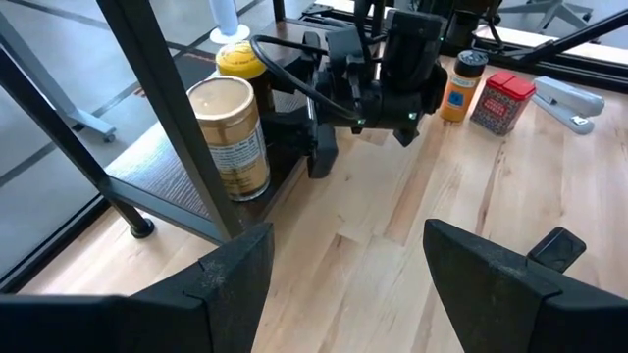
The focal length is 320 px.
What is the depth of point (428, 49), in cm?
32.1
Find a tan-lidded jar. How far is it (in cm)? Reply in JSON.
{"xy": [221, 96], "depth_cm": 26.5}
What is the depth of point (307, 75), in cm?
36.9
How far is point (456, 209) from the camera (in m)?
0.447
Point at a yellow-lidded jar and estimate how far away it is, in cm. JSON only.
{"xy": [238, 63], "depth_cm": 30.0}
